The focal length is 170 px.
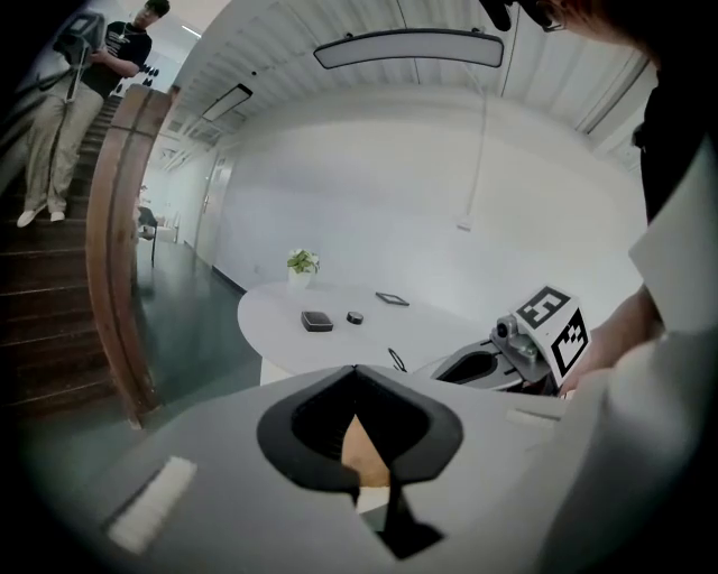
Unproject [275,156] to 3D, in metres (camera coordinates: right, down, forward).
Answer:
(-0.944, -1.510, 1.591)

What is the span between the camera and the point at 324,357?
29.7 centimetres

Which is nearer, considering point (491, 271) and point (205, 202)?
point (491, 271)

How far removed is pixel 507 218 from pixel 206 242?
391.0cm

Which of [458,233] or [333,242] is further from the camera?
[333,242]

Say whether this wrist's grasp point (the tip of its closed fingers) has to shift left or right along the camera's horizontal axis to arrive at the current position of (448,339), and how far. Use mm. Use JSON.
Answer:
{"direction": "right", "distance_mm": 335}

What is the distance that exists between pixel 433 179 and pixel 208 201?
3.629 m

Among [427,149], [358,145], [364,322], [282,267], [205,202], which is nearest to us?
[364,322]

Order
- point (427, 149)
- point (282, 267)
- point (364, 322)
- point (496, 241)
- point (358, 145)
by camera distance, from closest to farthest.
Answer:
point (364, 322)
point (496, 241)
point (427, 149)
point (358, 145)
point (282, 267)

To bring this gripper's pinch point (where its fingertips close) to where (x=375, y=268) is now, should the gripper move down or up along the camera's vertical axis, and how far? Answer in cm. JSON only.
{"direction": "up", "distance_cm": 17.4}

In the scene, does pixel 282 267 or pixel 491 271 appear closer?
pixel 491 271

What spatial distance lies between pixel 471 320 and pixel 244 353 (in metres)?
1.686

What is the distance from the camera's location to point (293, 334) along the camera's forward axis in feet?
1.088

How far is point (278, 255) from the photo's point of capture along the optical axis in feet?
5.283

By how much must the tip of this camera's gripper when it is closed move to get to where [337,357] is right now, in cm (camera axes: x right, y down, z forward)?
(-4.4, 8.6, 19.9)

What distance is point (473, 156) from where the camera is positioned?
2.900ft

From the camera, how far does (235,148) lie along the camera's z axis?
1.979 metres

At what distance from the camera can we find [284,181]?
60.63 inches

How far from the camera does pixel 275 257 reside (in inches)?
64.36

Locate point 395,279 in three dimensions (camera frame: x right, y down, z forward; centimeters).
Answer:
(28.0, -3.7, 118.2)

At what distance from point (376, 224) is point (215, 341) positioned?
5.211 feet

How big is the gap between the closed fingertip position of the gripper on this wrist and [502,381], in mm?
146

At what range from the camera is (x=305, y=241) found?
1.466m

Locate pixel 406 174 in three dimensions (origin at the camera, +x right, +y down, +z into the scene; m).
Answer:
(0.372, -0.814, 1.087)

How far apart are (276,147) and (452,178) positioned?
1.955m

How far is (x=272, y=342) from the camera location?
0.936 feet

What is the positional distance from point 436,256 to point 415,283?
0.233 meters
